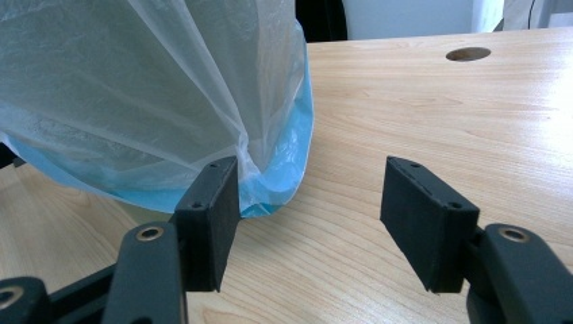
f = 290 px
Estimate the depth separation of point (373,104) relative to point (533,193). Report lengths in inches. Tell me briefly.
Depth difference is 5.8 inches.
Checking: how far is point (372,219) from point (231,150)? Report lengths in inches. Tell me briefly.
Close to 4.1 inches.
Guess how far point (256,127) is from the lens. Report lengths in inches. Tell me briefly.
Maybe 7.2 inches.
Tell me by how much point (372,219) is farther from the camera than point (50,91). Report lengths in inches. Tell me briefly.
2.0 inches behind.
